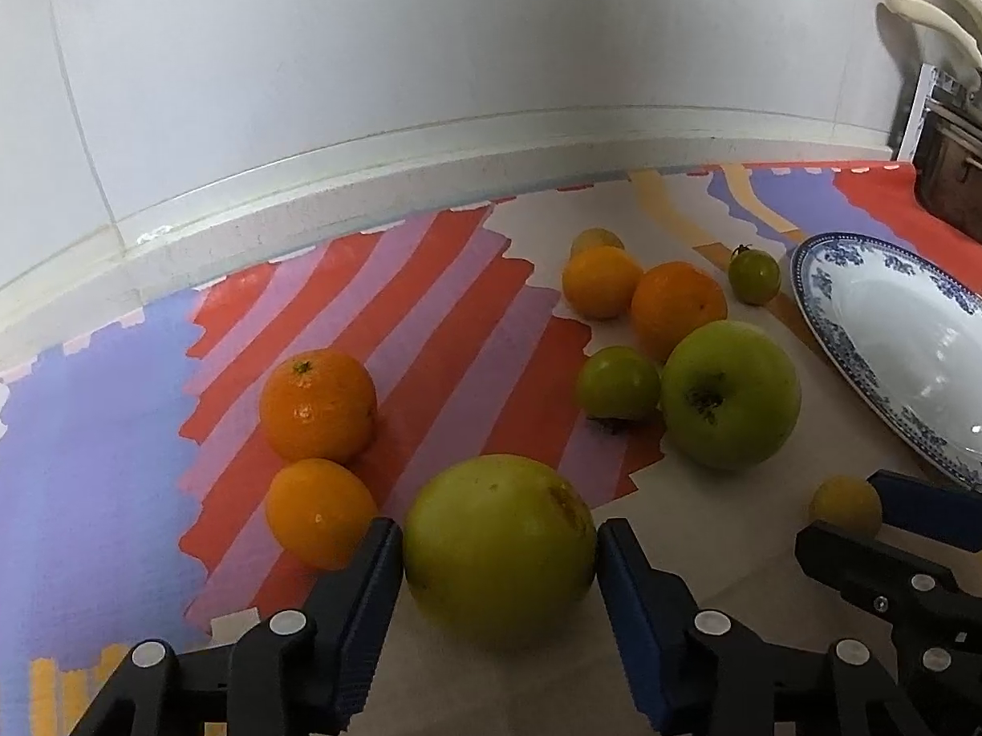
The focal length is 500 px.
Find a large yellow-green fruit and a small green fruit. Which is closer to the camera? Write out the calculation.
Large yellow-green fruit: pixel (497, 534), depth ≈ 9.8 cm
Small green fruit: pixel (618, 386), depth ≈ 16.2 cm
Compare the depths: 9.8 < 16.2
Answer: large yellow-green fruit
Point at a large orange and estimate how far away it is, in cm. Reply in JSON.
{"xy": [319, 397], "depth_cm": 14.8}
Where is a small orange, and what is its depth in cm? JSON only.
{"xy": [319, 509], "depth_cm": 12.8}
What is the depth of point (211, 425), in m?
0.178
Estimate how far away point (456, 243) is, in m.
0.256
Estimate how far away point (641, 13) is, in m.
0.224
